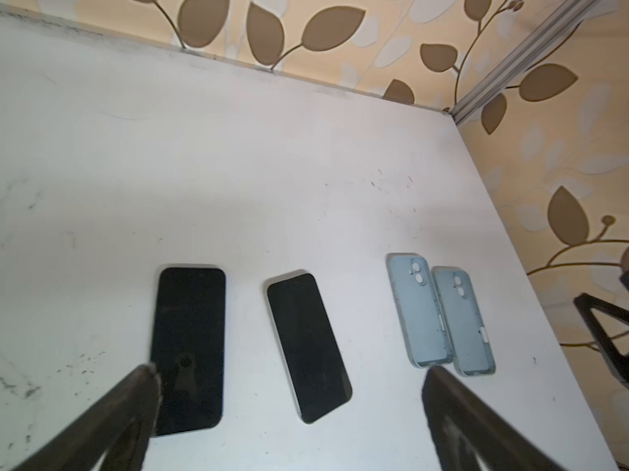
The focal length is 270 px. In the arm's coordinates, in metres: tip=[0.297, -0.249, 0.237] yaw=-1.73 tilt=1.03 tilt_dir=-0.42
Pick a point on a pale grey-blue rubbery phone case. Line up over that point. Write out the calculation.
Pale grey-blue rubbery phone case: at (429, 350)
Where the gripper would land: (204, 387)
Offset right in the image ≈ 0.301 m
Offset up in the image ≈ 0.043 m
Image right, in the arm's axes = (cos(yaw), sin(yaw)) = (cos(-1.73), sin(-1.73)) = (-0.159, -0.987)
Image up, in the arm's axes = (-sin(yaw), cos(yaw)) = (0.987, -0.159)
Move = offset right · image right + offset up · image up = 0.301 · (-0.159, -0.987) + 0.043 · (0.987, -0.159) = (-0.005, -0.304) m
New position = tip + move = (0.297, -0.249) + (-0.005, -0.304) = (0.292, -0.553) m
Distance to move = √((-0.005)² + (-0.304)²) = 0.304 m
Lined up before moving (within 0.02 m)? 0.304 ≥ 0.02, so no
